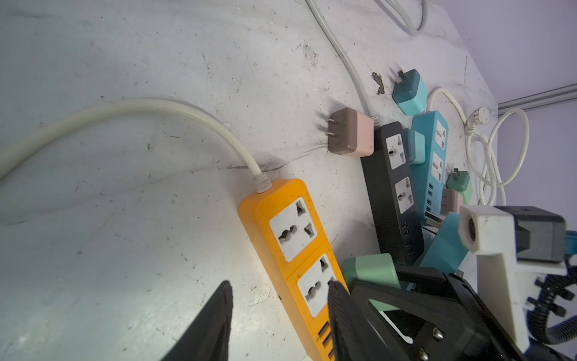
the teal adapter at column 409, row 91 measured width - 5.0cm.
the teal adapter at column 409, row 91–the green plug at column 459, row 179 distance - 21.1cm.
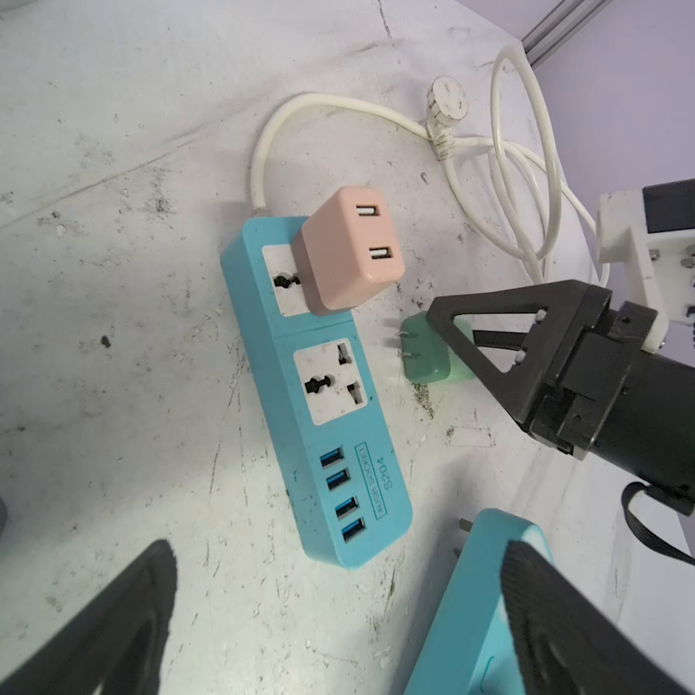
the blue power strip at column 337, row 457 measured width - 5.6cm.
